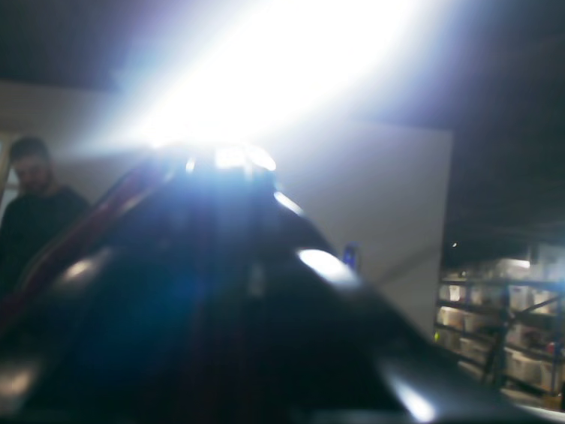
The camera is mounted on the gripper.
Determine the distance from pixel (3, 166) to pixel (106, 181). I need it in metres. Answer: approx 0.926 metres
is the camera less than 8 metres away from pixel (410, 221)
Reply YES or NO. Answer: YES.
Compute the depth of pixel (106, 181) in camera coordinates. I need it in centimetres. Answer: Roughly 324.4 centimetres from the viewpoint.
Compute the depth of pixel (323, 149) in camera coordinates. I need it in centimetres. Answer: I'd say 308.4 centimetres.
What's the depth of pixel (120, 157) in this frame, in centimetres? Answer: It's roughly 328.4 centimetres from the lens.
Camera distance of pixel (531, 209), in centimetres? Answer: I'd say 343.3 centimetres.
